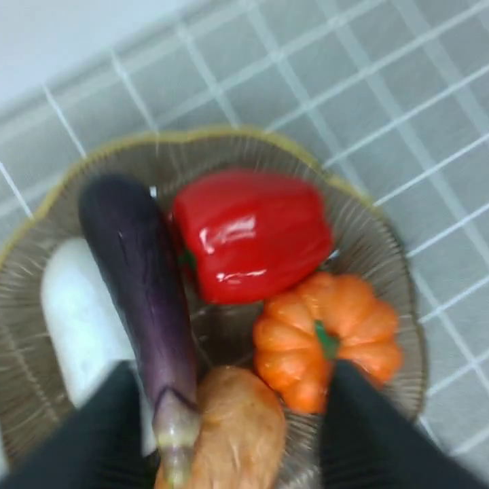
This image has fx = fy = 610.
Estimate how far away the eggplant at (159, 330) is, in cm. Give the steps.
Actual size ≈ 14.2 cm
Endpoints: (106, 174), (196, 438)
Apparent size = √((196 - 106)² + (438 - 174)²) = 279 px
Distance = focal length × actual size / apparent size = 610 × 14.2 / 279 = 31.0 cm
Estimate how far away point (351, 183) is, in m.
0.41
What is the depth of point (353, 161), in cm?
41.2
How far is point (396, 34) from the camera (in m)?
0.43
